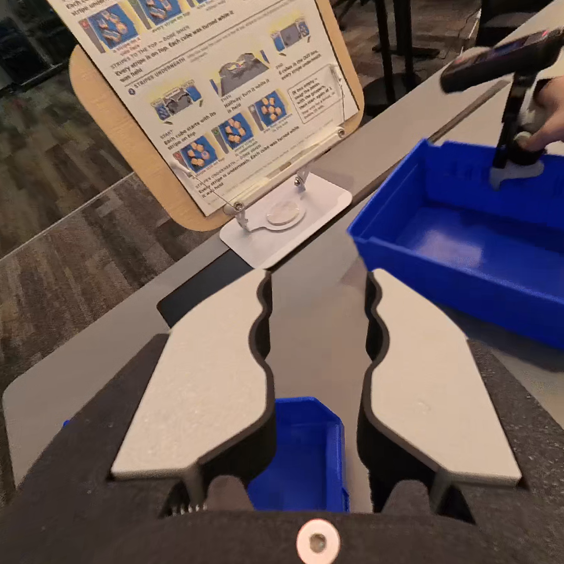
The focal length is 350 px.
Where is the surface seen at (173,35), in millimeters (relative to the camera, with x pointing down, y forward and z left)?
(-278, 432, 119)

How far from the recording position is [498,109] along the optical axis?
2.160 feet

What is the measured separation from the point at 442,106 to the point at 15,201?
11.459 ft

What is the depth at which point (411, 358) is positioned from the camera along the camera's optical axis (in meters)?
0.083

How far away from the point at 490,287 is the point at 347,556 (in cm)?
36.9

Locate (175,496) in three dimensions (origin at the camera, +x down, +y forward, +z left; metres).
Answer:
(0.037, 0.062, 0.018)

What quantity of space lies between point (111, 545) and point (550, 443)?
0.253 ft

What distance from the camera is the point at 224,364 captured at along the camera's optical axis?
0.086 meters

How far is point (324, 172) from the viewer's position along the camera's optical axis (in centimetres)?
71.9

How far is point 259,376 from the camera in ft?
0.266

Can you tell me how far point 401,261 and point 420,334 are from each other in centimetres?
34.4

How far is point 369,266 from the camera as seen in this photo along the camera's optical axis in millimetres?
473

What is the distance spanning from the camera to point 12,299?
7.345 ft

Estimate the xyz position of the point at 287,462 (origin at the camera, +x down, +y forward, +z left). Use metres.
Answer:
(0.204, 0.392, -0.009)

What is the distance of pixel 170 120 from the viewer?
0.450m

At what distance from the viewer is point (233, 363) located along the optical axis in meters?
0.086
